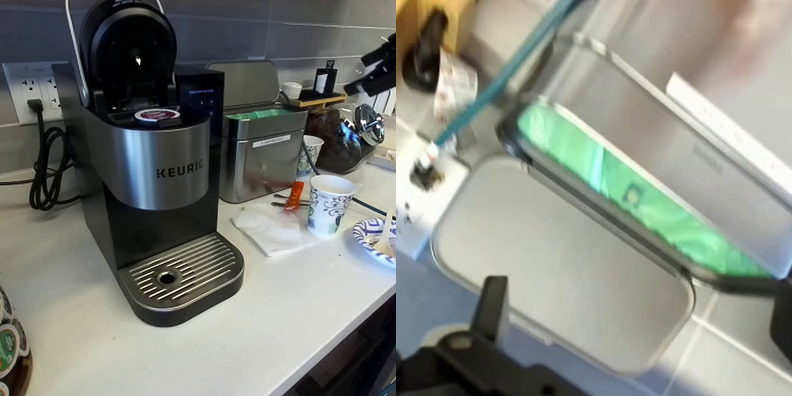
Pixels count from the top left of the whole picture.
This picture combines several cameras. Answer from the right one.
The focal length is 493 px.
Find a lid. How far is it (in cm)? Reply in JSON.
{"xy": [563, 262], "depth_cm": 57.1}
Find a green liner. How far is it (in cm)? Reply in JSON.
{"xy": [643, 194], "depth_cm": 32.7}
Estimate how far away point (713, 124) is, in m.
0.325
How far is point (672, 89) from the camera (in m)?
0.316
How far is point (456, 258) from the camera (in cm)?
53.8
